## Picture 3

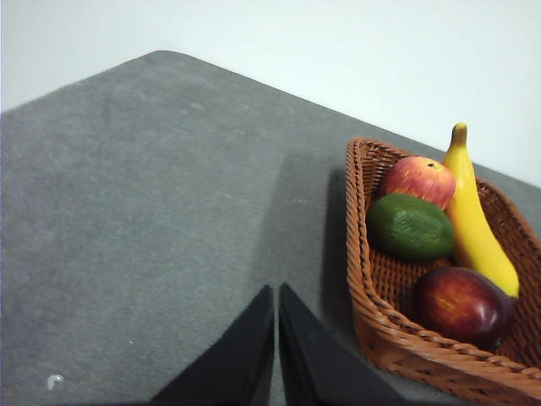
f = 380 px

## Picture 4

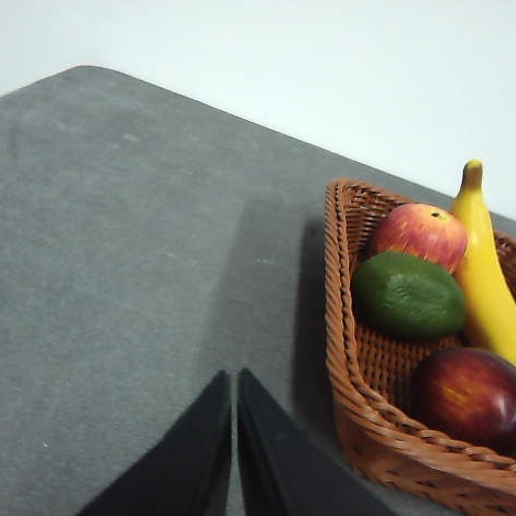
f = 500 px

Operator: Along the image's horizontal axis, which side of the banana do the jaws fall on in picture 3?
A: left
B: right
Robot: A
